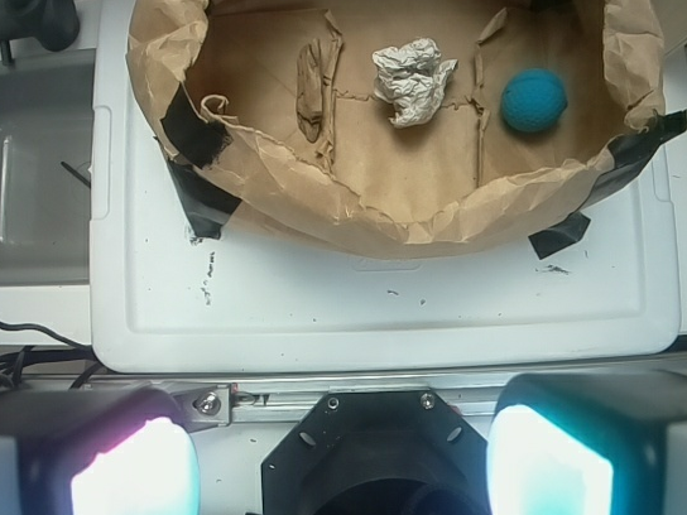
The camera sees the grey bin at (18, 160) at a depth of 30cm.
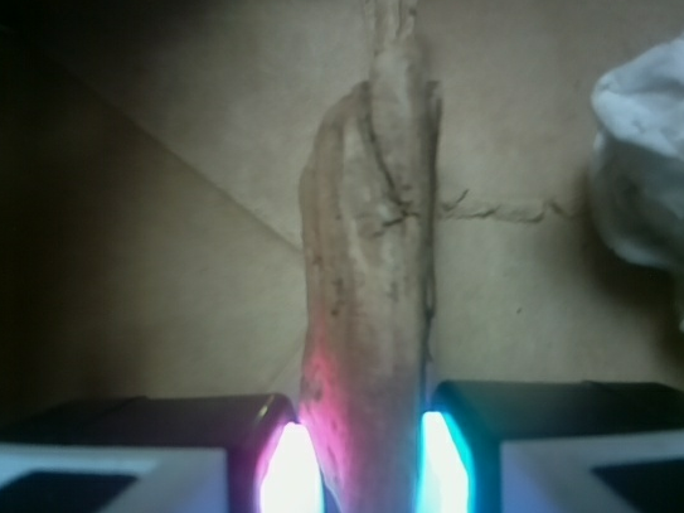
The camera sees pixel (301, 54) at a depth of 9cm.
